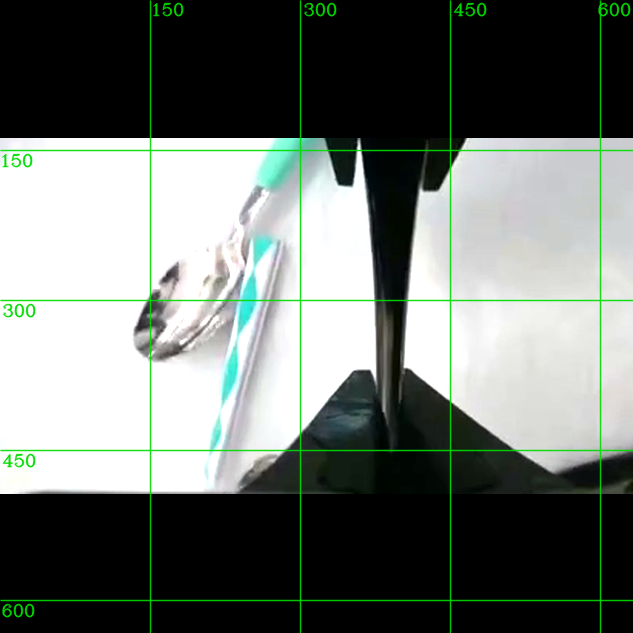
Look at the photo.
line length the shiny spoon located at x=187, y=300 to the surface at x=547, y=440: 14 centimetres
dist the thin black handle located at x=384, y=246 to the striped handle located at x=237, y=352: 11 centimetres
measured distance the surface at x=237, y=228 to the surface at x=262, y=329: 4 centimetres
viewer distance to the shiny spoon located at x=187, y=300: 19 centimetres
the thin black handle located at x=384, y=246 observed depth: 9 centimetres
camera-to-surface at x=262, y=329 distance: 20 centimetres
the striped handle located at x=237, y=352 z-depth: 19 centimetres
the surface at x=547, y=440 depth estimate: 16 centimetres
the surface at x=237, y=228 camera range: 20 centimetres
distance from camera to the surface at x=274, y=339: 20 centimetres
